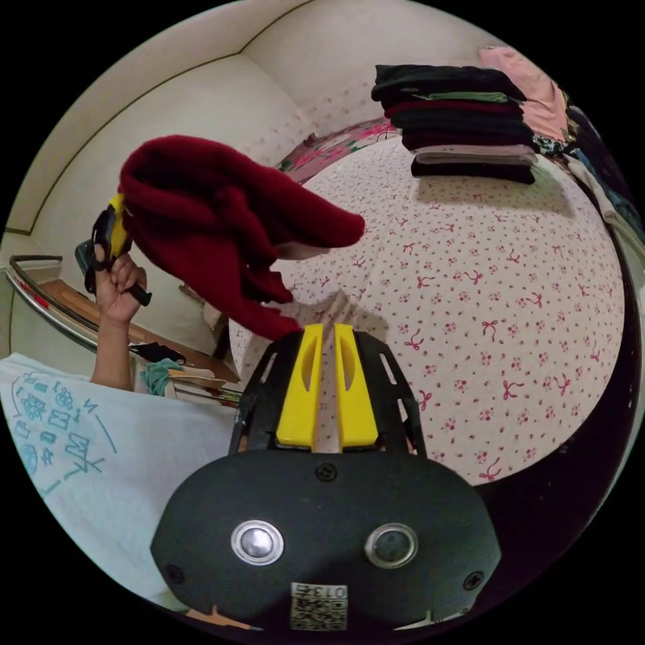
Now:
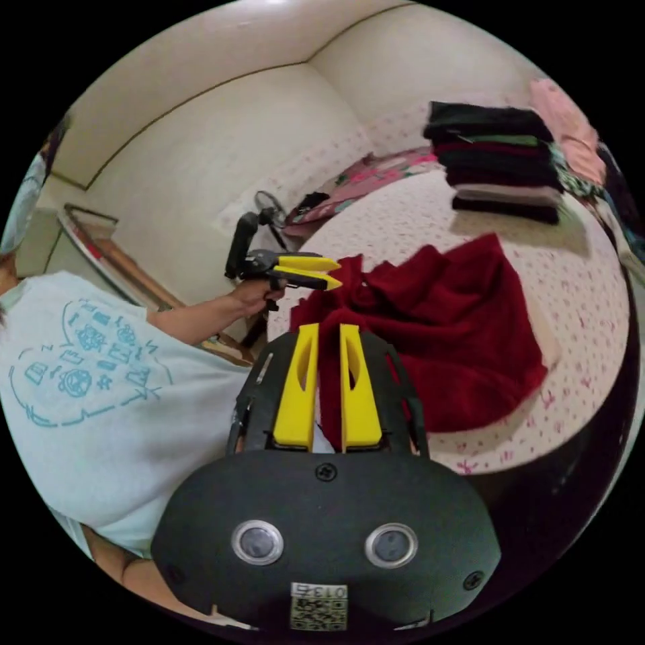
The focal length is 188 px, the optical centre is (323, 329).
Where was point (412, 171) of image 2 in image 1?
[359, 145]
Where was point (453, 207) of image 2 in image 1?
[414, 174]
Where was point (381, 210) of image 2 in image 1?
[333, 189]
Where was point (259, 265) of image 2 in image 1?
moved
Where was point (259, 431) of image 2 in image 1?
on the gripper
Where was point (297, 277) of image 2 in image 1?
moved
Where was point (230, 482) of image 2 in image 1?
on the gripper
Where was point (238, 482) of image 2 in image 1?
on the gripper
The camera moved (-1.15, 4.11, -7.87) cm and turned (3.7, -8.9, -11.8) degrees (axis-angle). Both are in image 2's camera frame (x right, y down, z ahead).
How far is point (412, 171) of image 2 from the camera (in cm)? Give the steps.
Same point in image 1: (359, 145)
Lens distortion: too large to triangulate
Depth ≈ 113.6 cm
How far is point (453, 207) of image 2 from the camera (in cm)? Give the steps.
Same point in image 1: (414, 174)
Lens distortion: too large to triangulate
Depth ≈ 47.0 cm
